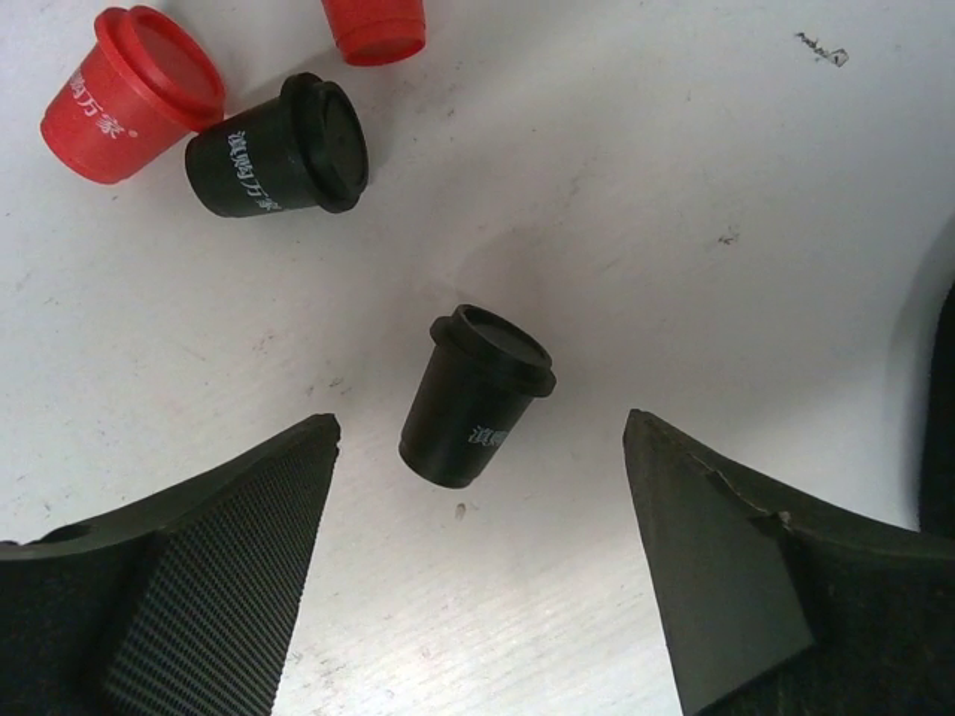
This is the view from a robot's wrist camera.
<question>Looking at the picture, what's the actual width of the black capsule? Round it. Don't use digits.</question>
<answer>three centimetres</answer>
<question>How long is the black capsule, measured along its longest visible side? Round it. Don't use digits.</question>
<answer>five centimetres</answer>
